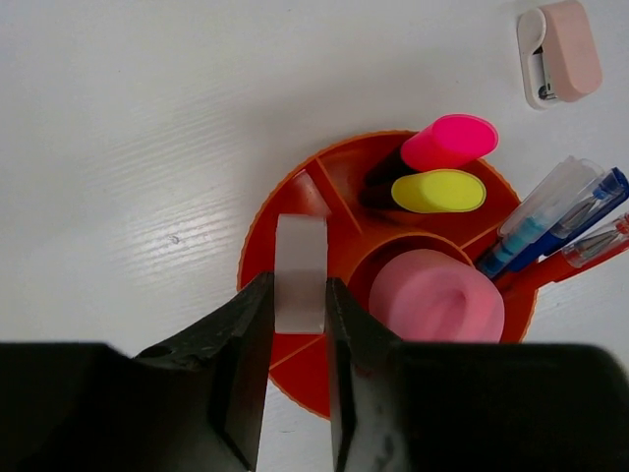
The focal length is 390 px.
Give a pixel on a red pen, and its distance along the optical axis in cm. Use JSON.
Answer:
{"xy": [590, 246], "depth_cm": 16.6}

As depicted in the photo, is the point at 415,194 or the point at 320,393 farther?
the point at 320,393

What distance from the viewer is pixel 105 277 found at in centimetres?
26.4

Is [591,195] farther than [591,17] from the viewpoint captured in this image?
No

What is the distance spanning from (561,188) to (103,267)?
0.271 metres

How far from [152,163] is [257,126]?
7.4cm

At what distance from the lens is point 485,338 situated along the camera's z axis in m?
0.125

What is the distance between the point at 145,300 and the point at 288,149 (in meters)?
0.144

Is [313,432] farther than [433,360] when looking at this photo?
Yes

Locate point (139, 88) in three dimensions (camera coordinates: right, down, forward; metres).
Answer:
(-0.113, -0.098, 0.247)

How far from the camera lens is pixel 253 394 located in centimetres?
10.6

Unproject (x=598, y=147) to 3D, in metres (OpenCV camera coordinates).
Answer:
(0.212, -0.069, 0.285)

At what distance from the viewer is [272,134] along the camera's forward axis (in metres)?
0.260

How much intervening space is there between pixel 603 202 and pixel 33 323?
339mm

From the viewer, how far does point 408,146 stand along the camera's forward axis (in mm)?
164

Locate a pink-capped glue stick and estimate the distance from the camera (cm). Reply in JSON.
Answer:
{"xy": [435, 295], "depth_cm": 12.8}

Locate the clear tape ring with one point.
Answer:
[300,258]

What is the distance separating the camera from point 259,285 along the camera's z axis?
0.130 metres

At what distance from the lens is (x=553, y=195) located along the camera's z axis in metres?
0.162

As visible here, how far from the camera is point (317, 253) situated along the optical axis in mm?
144

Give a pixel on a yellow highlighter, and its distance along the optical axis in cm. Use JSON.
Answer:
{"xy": [437, 190], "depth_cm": 14.5}

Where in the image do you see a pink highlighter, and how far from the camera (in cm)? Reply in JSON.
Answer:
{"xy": [449, 143], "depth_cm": 13.9}
